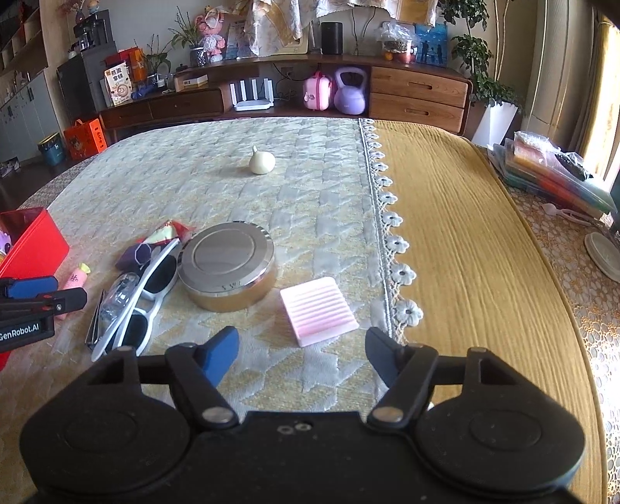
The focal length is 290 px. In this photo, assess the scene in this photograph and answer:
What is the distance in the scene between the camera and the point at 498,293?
0.20 metres

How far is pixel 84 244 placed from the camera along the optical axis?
0.27 meters

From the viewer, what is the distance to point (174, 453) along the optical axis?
4.2cm

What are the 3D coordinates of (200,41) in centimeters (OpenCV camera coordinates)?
(-66.0, -142.4, 134.2)

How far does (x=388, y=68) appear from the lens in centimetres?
113.5

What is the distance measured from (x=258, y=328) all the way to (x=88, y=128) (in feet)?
7.82

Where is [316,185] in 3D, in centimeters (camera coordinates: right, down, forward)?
(1.3, -8.7, 30.8)

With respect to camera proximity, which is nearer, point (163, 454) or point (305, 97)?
point (163, 454)

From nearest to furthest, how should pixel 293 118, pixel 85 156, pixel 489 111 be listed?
pixel 293 118 < pixel 489 111 < pixel 85 156

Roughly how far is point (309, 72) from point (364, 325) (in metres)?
1.82

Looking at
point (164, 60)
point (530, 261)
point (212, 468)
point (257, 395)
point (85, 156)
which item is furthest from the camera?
point (85, 156)

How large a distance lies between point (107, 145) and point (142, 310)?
2.41m

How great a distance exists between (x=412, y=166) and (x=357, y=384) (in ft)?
0.94

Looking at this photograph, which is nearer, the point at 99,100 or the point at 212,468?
the point at 212,468

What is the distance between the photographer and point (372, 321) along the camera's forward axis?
0.19m

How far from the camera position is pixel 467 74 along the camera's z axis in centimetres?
114.4

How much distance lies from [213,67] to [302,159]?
61.03 inches

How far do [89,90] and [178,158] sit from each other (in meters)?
2.18

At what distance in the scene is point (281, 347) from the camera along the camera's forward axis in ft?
0.59

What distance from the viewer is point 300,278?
0.22 metres

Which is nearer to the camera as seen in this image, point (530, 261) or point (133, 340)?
point (133, 340)

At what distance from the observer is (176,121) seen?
161.2 centimetres

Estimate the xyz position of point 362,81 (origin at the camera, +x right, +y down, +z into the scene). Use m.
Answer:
(0.302, -0.954, 1.264)
